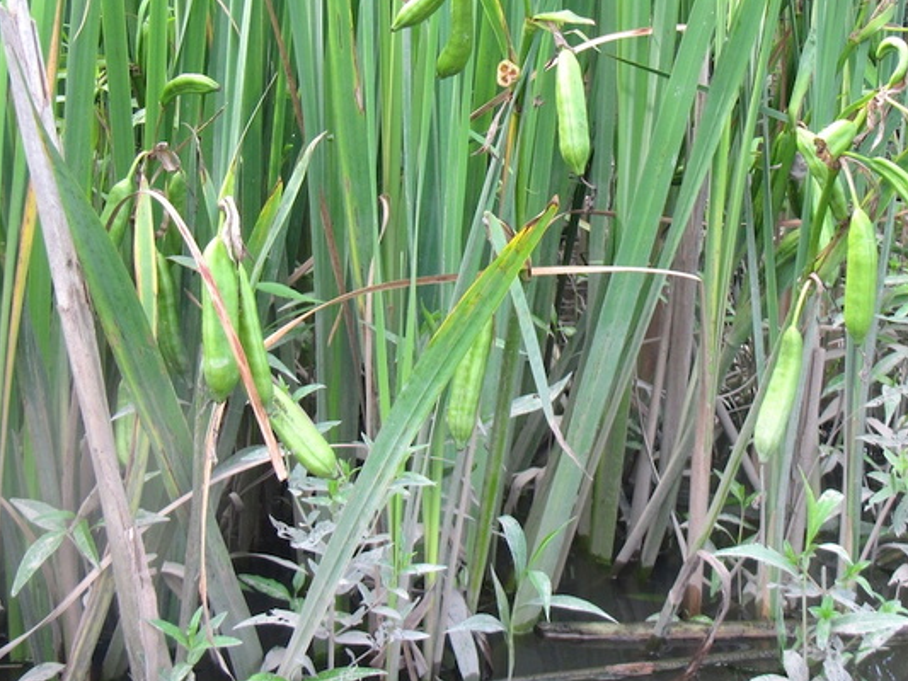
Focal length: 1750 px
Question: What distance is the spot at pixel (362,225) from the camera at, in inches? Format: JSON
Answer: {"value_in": 36.2}

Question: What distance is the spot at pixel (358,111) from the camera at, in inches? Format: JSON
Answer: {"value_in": 35.6}

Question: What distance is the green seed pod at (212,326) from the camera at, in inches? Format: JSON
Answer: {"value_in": 30.3}

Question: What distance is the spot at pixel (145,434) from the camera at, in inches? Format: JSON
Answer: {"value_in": 35.1}

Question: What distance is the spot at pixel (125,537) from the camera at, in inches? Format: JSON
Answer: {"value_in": 32.9}

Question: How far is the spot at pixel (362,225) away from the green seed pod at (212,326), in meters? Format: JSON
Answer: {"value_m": 0.162}

